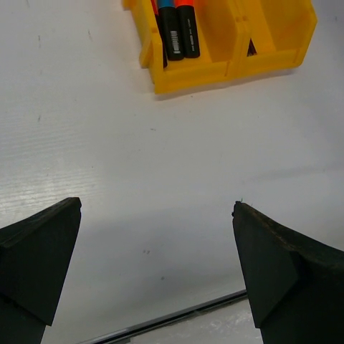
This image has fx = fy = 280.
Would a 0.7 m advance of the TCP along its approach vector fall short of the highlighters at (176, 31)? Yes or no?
no
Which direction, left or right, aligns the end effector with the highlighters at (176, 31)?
right
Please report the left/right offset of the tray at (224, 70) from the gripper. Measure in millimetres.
83 mm to the right
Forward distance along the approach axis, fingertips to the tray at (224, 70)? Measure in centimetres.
27.2 cm
